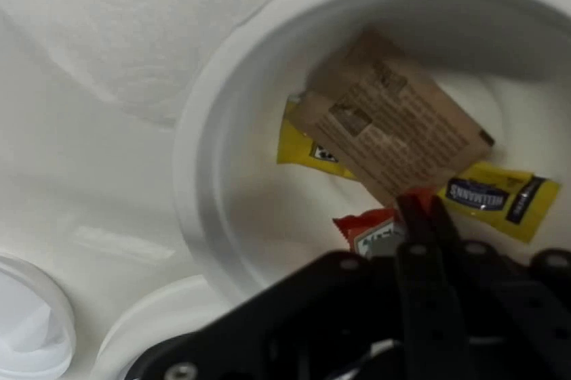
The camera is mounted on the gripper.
How wide does the hand have to open to take the yellow packet at x=504, y=197? No need to be exact.
=> 2 cm.
What's the real length of the yellow packet at x=504, y=197, longest dimension?
A) 6 cm
B) 4 cm
=> B)
